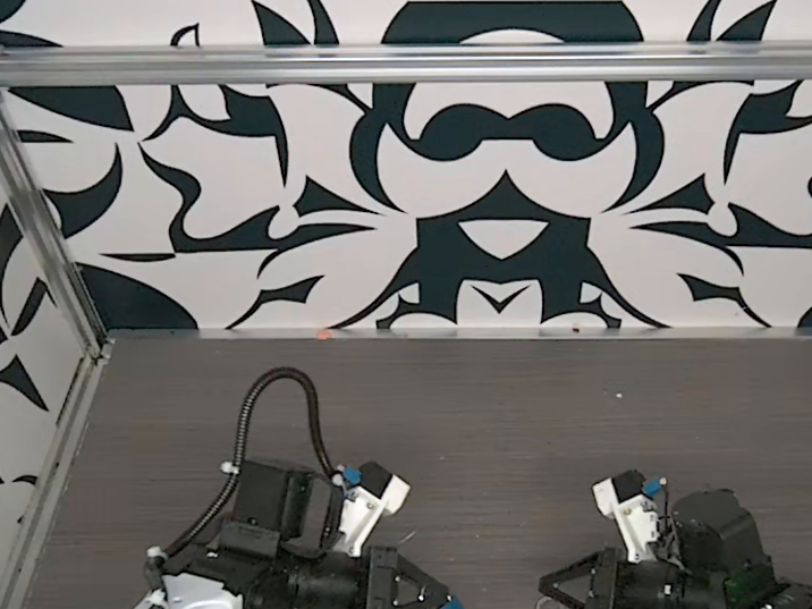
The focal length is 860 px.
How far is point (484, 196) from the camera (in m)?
1.11
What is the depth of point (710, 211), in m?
1.14
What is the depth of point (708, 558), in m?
0.71
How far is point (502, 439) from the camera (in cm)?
112.7
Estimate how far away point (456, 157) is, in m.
1.07
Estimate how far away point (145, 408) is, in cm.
121.3
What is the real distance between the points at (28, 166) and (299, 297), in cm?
37.4
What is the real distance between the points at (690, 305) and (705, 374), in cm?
10.6
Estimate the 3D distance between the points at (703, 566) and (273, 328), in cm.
78.7
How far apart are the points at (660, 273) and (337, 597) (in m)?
0.71
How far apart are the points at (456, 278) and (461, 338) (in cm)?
11.1
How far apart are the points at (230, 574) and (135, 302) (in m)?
0.72
